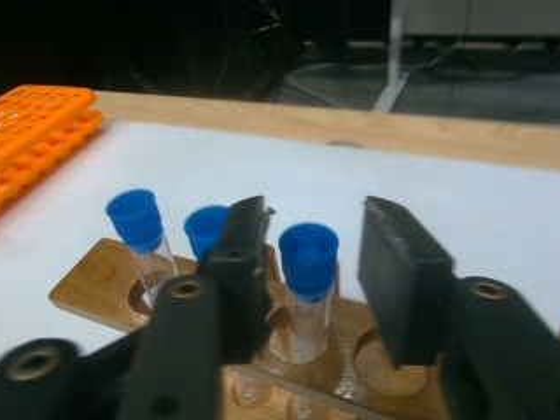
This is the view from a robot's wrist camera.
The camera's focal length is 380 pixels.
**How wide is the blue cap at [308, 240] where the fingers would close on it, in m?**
0.012 m

